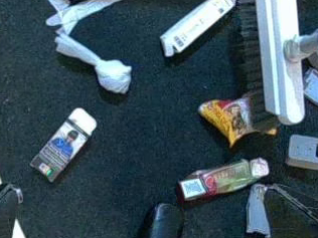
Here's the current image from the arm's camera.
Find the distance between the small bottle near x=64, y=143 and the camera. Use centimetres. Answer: 64.5 cm
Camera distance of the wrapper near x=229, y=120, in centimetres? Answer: 67.7 cm
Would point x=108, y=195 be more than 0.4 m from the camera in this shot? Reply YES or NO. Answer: YES
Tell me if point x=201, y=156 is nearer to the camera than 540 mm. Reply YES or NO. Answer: NO
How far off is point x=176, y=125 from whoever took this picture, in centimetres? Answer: 70.2 cm
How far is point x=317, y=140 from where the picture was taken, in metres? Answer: 0.713 m
